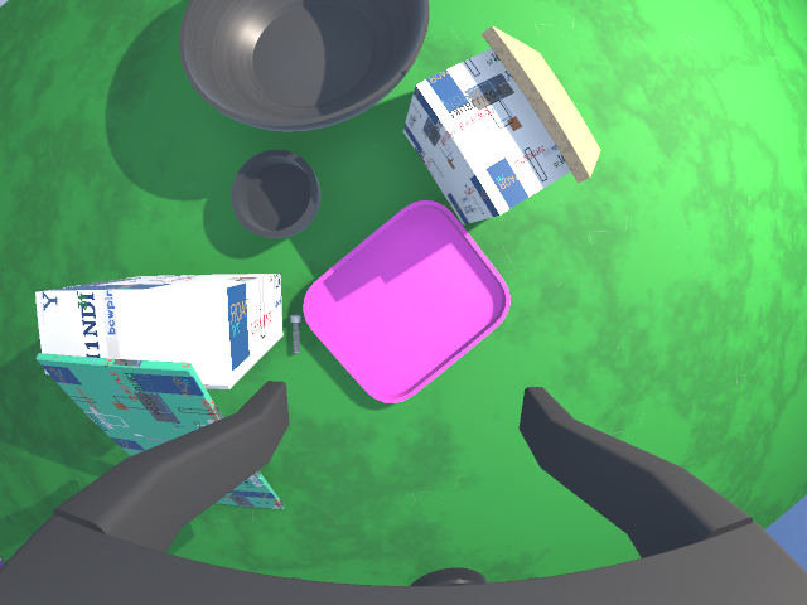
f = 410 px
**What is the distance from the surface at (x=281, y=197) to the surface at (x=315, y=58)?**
About 11.0 cm

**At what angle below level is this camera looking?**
About 81 degrees

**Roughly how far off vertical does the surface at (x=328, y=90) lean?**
About 90 degrees

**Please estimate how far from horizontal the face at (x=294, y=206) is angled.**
About 0 degrees

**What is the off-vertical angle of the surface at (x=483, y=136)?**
About 90 degrees

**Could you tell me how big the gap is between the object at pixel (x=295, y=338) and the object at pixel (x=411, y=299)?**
About 0.4 cm

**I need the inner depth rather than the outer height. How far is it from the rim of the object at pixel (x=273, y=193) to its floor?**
About 2.2 cm

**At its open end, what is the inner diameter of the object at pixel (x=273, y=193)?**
About 5.2 cm

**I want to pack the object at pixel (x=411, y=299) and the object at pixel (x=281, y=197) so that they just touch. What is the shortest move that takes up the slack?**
About 3.4 cm

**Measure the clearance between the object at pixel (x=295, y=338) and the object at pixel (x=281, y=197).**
About 5.6 cm

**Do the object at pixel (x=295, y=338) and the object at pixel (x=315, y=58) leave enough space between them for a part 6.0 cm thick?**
Yes

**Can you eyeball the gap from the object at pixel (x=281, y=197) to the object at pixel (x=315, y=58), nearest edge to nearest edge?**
About 1.6 cm

